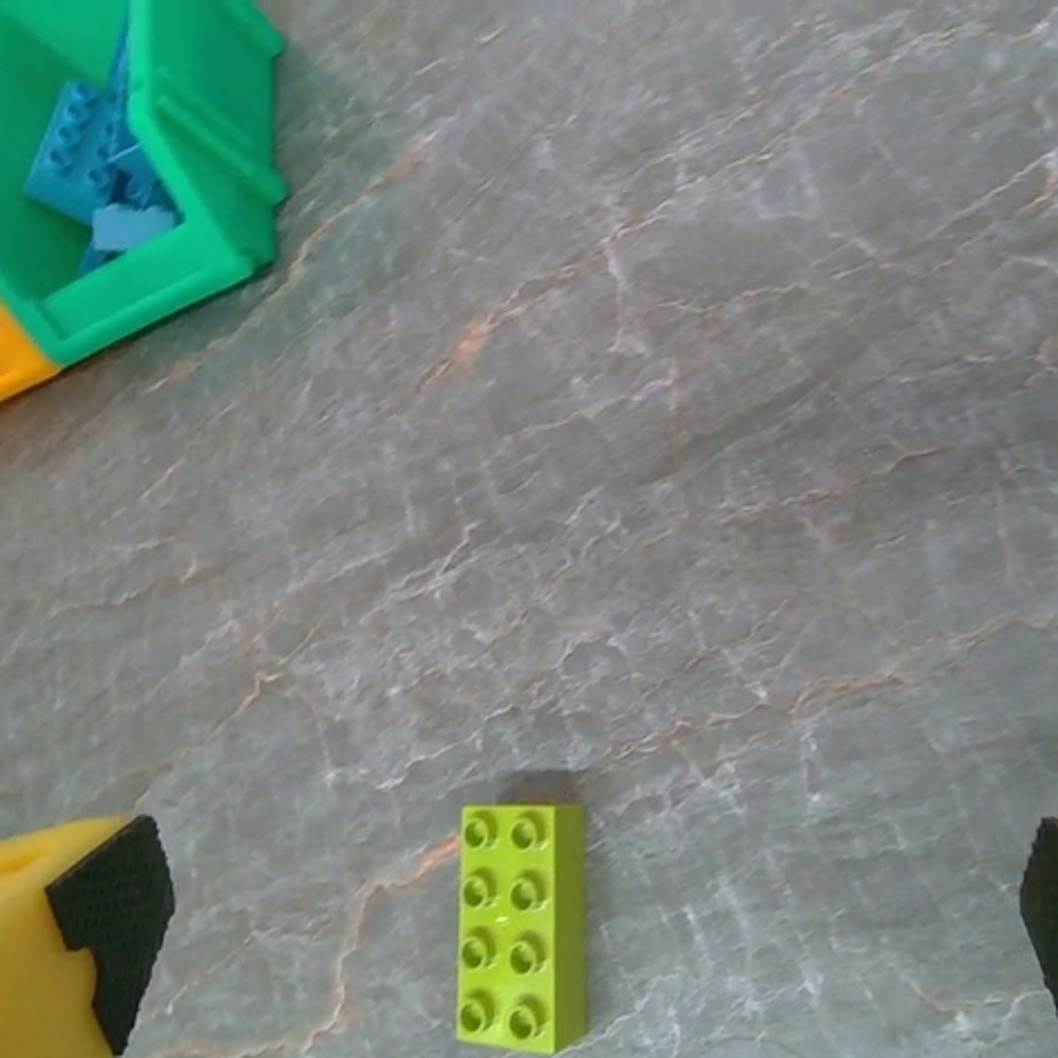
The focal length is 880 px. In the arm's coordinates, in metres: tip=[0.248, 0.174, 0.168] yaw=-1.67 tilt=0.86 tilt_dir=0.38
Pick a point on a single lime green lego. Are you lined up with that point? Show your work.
Single lime green lego: at (520, 927)
Where the gripper would land if lowered straight down: (883, 814)
Error right in the image: about -0.097 m
Error up in the image: about -0.031 m
Image right, in the arm's axes = (cos(yaw), sin(yaw)) = (cos(-1.67), sin(-1.67)) = (-0.099, -0.995)
Image up, in the arm's axes = (-sin(yaw), cos(yaw)) = (0.995, -0.099)
Move = error right * image right + error up * image up = -0.097 * (-0.099, -0.995) + (-0.031) * (0.995, -0.099) = (-0.021, 0.100) m
New position = tip + move = (0.248, 0.174) + (-0.021, 0.100) = (0.227, 0.274) m
Length of the move = sqrt((-0.021)^2 + 0.100^2) = 0.102 m
Lined up (within 0.02 m)? 0.102 >= 0.02, so no
